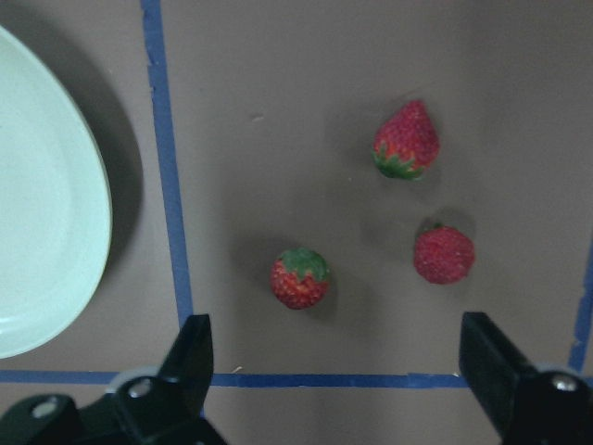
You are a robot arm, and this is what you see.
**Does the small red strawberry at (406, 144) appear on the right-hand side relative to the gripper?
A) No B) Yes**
B) Yes

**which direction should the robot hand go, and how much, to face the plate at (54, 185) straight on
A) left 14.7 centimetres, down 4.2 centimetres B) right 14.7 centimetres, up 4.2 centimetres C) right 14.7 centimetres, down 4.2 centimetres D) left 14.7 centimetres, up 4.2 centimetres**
D) left 14.7 centimetres, up 4.2 centimetres

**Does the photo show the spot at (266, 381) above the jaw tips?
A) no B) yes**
A) no

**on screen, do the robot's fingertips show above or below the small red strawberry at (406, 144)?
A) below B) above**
A) below

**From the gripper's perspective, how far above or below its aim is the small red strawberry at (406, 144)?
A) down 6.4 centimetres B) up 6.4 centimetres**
B) up 6.4 centimetres

